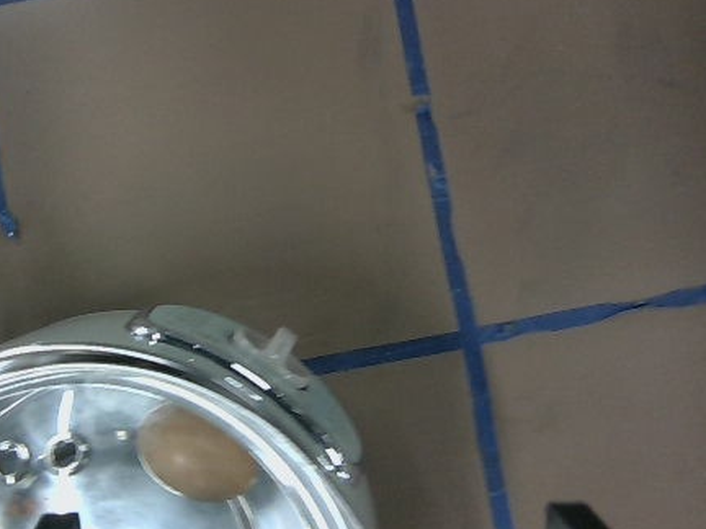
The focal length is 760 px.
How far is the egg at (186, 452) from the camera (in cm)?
34.6
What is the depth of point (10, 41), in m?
0.43
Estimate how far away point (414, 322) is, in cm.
40.7
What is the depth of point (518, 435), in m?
0.40
